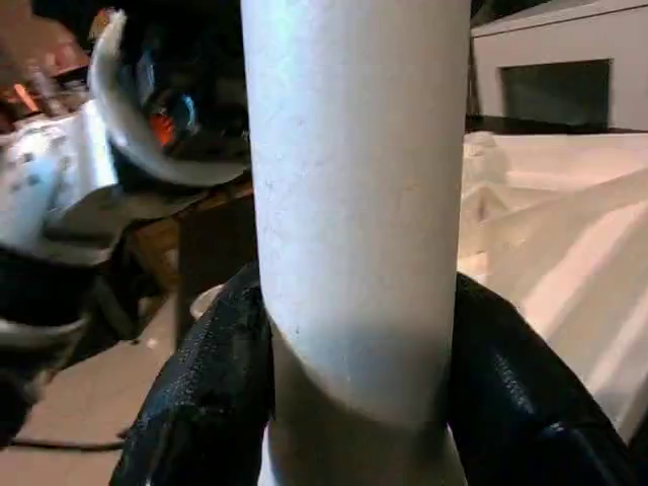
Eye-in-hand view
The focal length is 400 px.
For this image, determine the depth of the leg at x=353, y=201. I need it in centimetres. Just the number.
6.6
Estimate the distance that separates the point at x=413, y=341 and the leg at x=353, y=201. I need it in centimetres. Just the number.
2.9
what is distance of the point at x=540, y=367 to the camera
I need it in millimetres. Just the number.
69
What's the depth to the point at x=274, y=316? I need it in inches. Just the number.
3.1
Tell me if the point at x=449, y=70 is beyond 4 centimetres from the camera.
yes
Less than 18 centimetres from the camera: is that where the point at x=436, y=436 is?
yes
